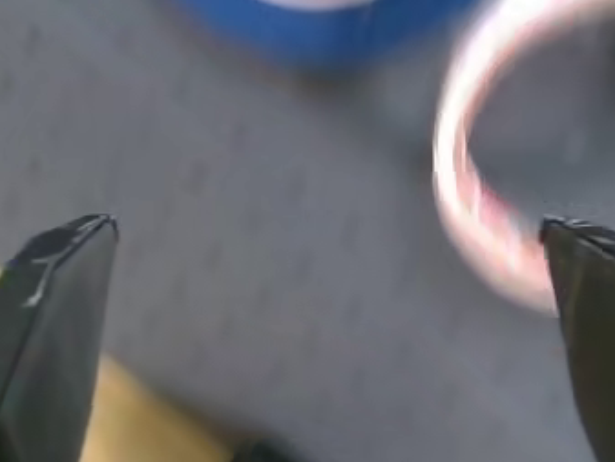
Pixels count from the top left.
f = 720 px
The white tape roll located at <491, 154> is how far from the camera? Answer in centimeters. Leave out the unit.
22
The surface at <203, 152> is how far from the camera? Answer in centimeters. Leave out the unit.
25
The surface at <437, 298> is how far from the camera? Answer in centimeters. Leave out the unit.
25
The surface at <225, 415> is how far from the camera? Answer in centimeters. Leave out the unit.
31
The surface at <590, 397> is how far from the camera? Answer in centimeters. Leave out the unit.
11
